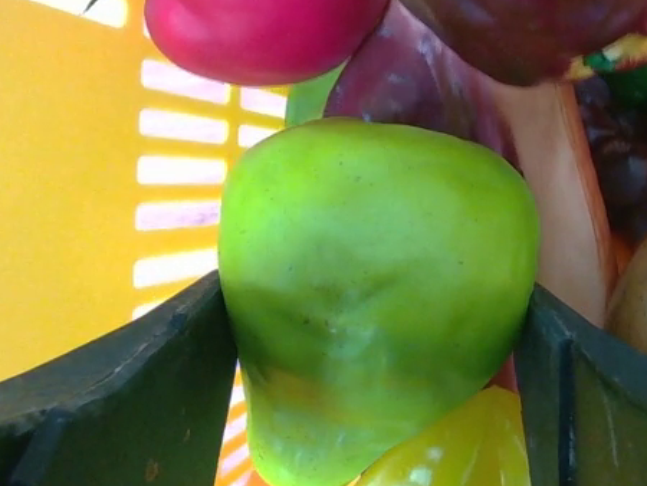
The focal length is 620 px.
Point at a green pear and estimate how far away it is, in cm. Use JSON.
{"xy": [380, 223], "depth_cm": 10.9}
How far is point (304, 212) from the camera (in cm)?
11.0
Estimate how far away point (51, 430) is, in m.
0.070
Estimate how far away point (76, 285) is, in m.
0.171
